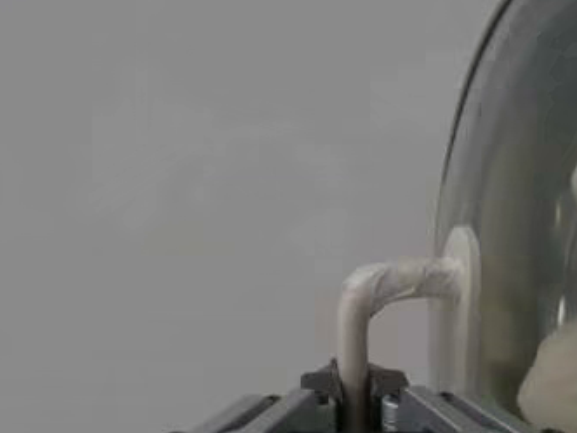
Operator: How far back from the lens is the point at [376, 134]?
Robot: 0.526 meters
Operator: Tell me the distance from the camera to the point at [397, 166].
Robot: 0.524 meters
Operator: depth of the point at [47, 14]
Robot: 0.529 meters
